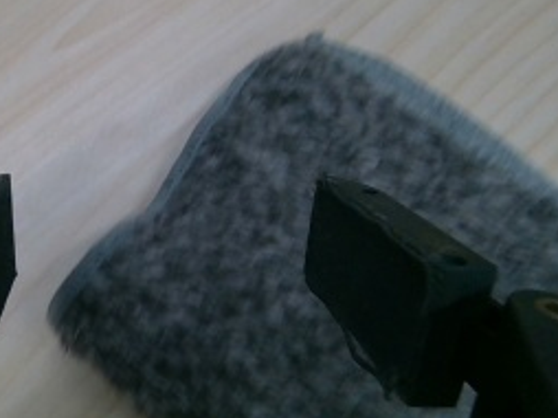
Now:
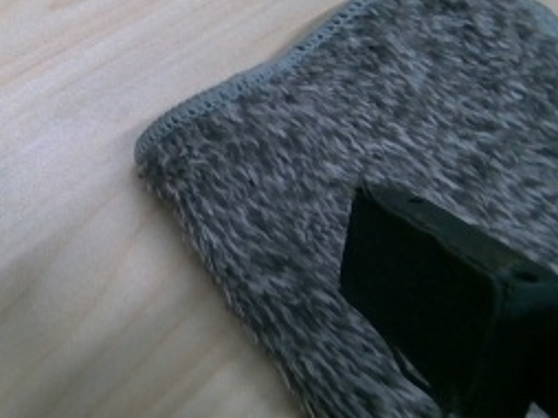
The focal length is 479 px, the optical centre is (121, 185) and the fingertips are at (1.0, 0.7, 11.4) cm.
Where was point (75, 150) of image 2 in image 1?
[79, 163]
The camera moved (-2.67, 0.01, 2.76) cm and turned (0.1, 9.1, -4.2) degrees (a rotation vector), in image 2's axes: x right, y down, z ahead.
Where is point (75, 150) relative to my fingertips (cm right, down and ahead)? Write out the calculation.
In image 1: (79, 163)
Lens distortion: small
Corrected for the turn = (79, 163) rotated by (-0.1, -9.1, 4.2) degrees = (2, 157)
Disparity in x = 2 - 75 = -73 px
Pixels from centre = 2 - 121 = -119 px
Depth = (focal length × move right - pixels from centre × move ahead) / disparity = (479 × (-2.67) - (-119) × 2.76) / (-73) = (-1278.93 - (-328.44)) / (-73) = -950.49 / (-73) = 13.0 cm
Right of the camera = (x - centre x) × depth / focal length = (75 - 121) × 13.0 / 479 = -1.2 cm
Down from the camera = (y - centre y) × depth / focal length = (150 - 185) × 13.0 / 479 = -0.9 cm
From the fingertips = (right, down, depth) - fingertips = (-1.2, -0.9, 13.0) - (1.0, 0.7, 11.4) = (-2.2, -1.6, 1.6) cm
Would the fingertips close on that exact spot? no
